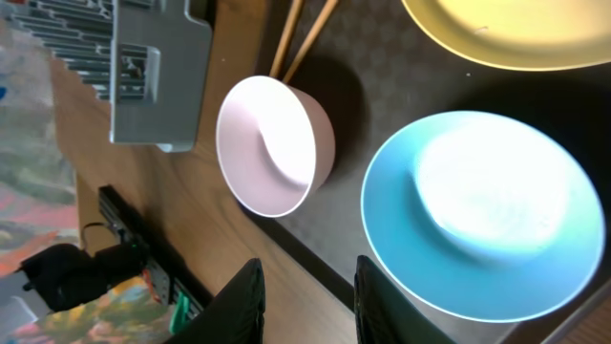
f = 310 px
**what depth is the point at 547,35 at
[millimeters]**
167 mm.

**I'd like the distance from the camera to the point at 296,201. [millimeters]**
270 mm.

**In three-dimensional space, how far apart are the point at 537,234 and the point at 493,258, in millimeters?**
30 mm.

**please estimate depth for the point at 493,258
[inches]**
8.0 in.

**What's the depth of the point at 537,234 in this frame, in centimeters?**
18.5 cm.

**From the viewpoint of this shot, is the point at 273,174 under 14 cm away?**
No.

